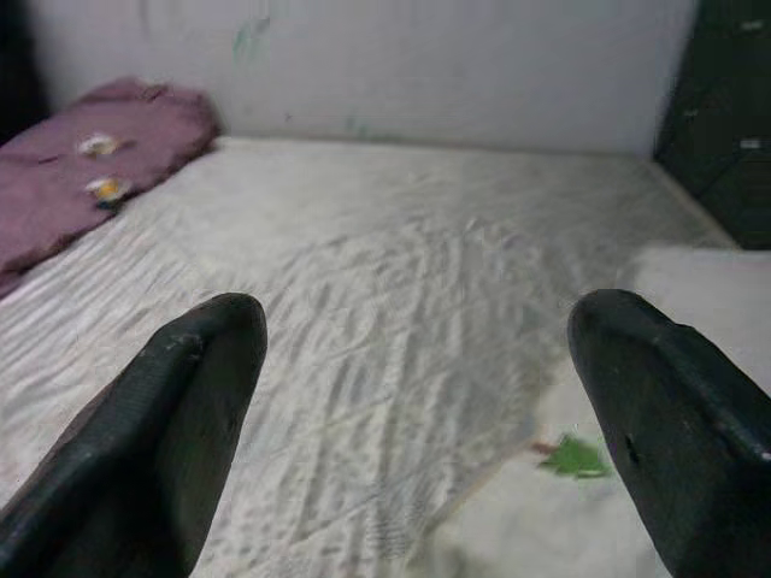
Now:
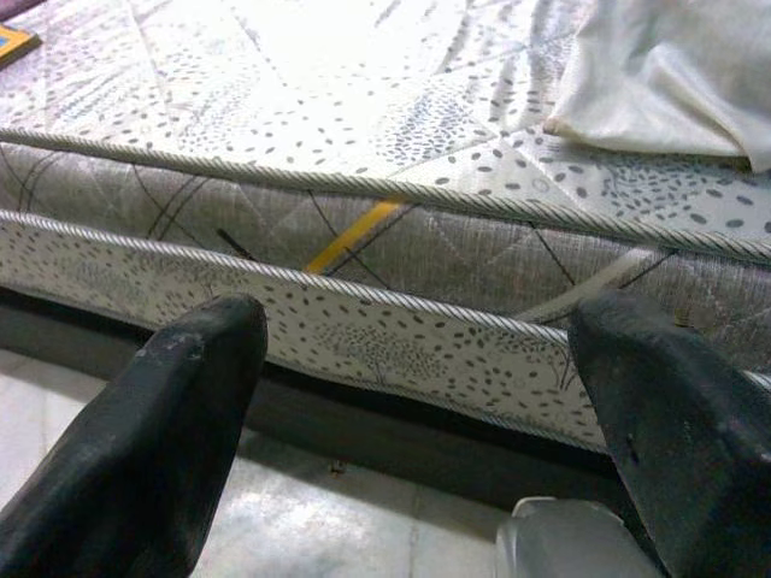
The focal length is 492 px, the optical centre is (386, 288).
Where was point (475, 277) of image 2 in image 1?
out of view
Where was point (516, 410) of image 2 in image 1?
out of view
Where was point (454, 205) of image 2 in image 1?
out of view
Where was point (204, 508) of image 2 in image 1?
on the gripper
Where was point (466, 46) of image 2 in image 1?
[321, 490]
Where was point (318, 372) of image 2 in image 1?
out of view
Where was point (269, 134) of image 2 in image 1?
out of view
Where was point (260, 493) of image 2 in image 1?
out of view
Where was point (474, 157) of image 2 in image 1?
out of view
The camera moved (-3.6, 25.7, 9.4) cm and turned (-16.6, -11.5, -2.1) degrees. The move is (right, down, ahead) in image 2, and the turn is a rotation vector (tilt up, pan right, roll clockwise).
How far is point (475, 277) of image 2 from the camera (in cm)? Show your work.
Match in image 1: out of view, so can't triangulate
Estimated depth ≈ 29.4 cm
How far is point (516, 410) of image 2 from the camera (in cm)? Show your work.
Match in image 1: out of view, so can't triangulate
Estimated depth ≈ 38.1 cm
